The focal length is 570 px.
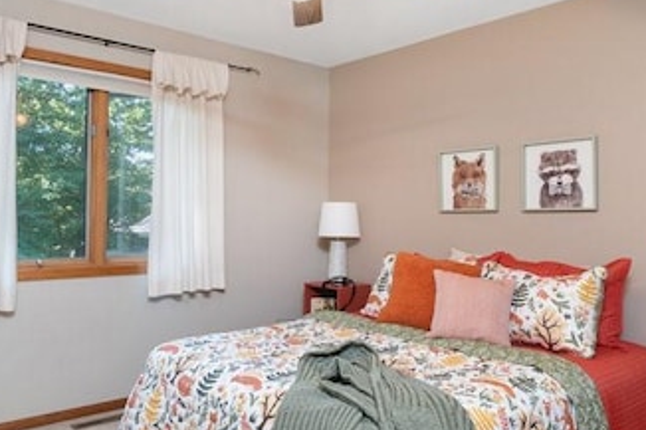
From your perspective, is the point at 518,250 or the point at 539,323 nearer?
the point at 539,323

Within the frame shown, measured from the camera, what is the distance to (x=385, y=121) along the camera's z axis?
439 cm

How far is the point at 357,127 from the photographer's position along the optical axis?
15.1 feet

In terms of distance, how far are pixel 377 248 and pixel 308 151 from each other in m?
0.97

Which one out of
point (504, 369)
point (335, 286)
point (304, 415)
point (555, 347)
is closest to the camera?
point (304, 415)

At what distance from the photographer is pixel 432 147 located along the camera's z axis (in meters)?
4.09

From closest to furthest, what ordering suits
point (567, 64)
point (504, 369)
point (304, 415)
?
point (304, 415)
point (504, 369)
point (567, 64)

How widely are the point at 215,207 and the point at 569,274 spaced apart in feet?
7.29

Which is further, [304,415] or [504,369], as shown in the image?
[504,369]

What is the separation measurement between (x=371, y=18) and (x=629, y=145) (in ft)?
5.45

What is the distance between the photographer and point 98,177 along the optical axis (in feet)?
11.3

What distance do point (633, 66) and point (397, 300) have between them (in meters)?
1.77

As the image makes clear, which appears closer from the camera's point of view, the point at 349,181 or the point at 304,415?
the point at 304,415

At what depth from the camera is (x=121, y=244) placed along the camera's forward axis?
3608 millimetres

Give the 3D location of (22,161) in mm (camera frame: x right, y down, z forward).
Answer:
(-1763, -314, 3151)

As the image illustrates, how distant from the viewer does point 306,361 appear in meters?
2.19

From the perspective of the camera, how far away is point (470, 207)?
384 centimetres

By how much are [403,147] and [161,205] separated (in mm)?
1824

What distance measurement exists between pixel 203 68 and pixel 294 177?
1.17m

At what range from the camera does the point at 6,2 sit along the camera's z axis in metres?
3.02

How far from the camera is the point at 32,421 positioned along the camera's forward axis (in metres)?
3.15

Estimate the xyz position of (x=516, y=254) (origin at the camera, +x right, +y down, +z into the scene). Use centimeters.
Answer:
(118, 24, 363)

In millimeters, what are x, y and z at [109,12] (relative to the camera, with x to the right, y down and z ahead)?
(-1347, -1272, 3429)
